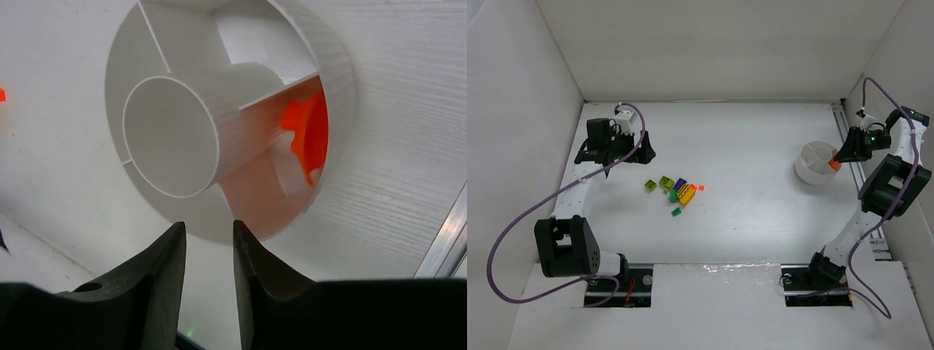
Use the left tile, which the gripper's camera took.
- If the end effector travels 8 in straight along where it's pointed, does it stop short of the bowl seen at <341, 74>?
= no
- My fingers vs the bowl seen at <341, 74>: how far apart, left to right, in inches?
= right by 3.1
